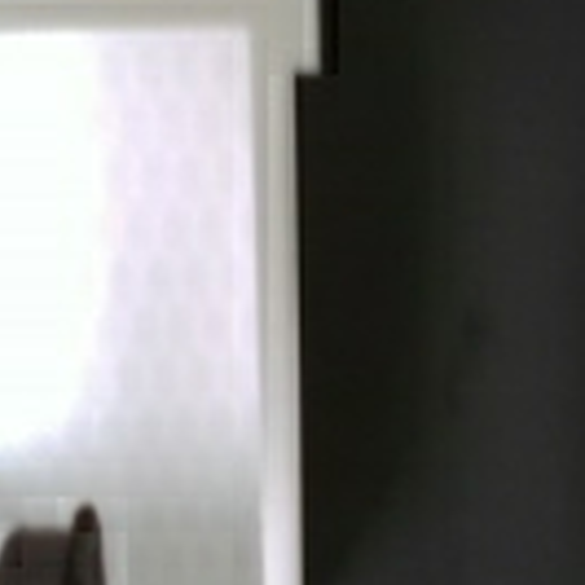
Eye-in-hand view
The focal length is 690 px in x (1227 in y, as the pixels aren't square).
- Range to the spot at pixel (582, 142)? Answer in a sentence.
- The z-distance from the camera to the spot at pixel (582, 142) is 13.0 cm.
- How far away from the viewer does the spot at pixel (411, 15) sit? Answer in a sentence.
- The spot at pixel (411, 15) lies at roughly 12.6 cm from the camera.
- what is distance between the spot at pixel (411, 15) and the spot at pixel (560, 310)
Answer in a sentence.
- The spot at pixel (411, 15) and the spot at pixel (560, 310) are 4.6 cm apart.
